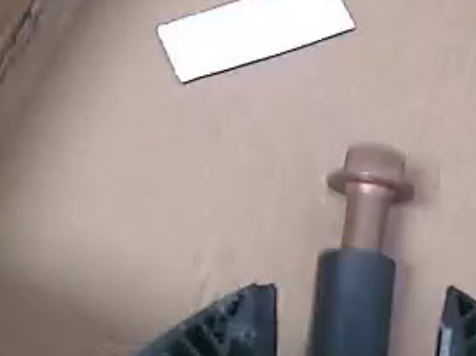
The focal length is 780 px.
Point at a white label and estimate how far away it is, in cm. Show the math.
Position in the image: (256, 26)
Edge pixels: (167, 56), (343, 1)
Span in pixels = sqrt((343 - 167)^2 + (56 - 1)^2) = 184 px
True span ≈ 5.1 cm
Distance from the camera = focal length * true span / span in pixels = 780 * 5.1 / 184 = 21.6 cm
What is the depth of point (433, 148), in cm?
20.9
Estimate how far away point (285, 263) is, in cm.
18.9
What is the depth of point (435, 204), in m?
0.203
